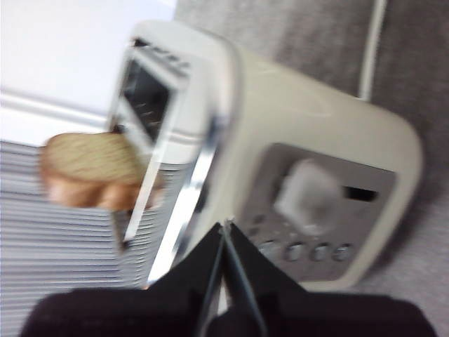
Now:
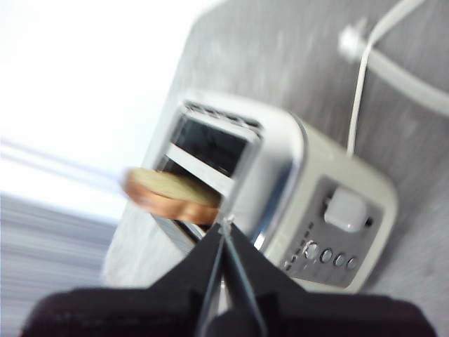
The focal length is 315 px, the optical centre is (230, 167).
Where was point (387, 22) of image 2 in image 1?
out of view
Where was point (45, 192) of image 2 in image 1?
hidden
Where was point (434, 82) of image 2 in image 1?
out of view
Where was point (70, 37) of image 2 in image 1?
out of view
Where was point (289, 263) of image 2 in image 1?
hidden
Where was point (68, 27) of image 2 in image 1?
out of view
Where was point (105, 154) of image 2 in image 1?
hidden
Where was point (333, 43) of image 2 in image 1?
out of view
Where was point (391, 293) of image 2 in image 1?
[407, 285]
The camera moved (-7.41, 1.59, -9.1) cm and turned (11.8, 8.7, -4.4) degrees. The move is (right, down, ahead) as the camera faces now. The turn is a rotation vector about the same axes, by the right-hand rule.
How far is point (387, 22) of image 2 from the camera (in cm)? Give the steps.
Match in image 1: out of view, so can't triangulate
Depth by eye ≈ 40.7 cm
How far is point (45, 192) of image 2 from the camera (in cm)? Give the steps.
Match in image 1: hidden, so can't triangulate
Depth by eye ≈ 113.8 cm
